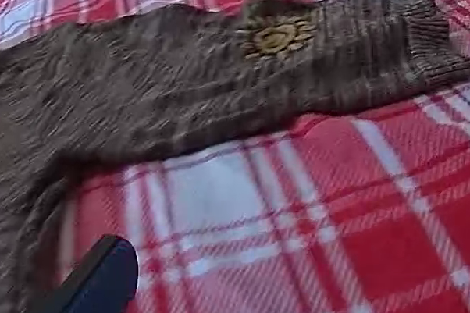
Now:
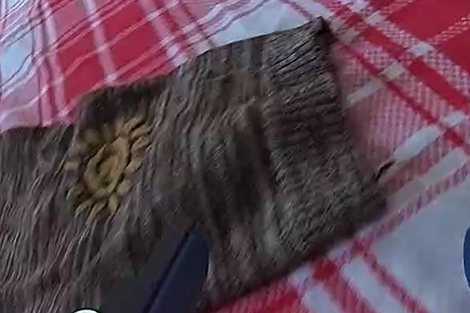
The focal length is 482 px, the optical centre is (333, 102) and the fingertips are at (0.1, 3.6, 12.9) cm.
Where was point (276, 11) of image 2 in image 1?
out of view
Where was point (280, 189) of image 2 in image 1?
[413, 58]
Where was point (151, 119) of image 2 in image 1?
[310, 19]
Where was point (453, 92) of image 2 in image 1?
out of view
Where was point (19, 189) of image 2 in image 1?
[178, 43]
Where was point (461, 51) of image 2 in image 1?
out of view
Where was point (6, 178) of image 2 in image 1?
[164, 35]
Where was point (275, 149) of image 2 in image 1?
[411, 40]
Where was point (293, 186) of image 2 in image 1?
[421, 58]
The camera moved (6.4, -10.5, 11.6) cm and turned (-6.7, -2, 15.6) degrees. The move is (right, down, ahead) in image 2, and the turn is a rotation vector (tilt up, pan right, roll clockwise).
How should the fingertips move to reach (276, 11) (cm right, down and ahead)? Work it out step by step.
Same point in image 1: out of view, so can't triangulate
Estimated depth ~ 26.2 cm
Right of the camera ~ -3.1 cm
Down from the camera ~ -5.1 cm
Offset = (right, down, depth) - fingertips = (-3.1, -5.1, 26.2) - (0.1, 3.6, 12.9) = (-3.2, -8.7, 13.3) cm
Between the fingers? no
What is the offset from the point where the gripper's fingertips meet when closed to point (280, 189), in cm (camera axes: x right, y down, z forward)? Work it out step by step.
Same point in image 1: (413, 58)
Lens distortion: small
With the camera's turn undone = (413, 58) rotated by (6.7, 2, -15.6) degrees = (409, -22)
Parallax in y = -22 - 189 = -211 px
Pixels from centre = -22 - 102 = -124 px
Depth = (focal length * move down - pixels from centre * move ahead) / parallax = (482 * (-10.5) - (-124) * 11.6) / (-211) = (-5061 - (-1438.4)) / (-211) = -3622.6 / (-211) = 17.2 cm
Right of the camera = (x - centre x) * depth / focal length = (280 - 333) * 17.2 / 482 = -1.9 cm
Down from the camera = (y - centre y) * depth / focal length = (189 - 102) * 17.2 / 482 = 3.1 cm
Offset = (right, down, depth) - fingertips = (-1.9, 3.1, 17.2) - (0.1, 3.6, 12.9) = (-2.0, -0.5, 4.3) cm
Between the fingers? no
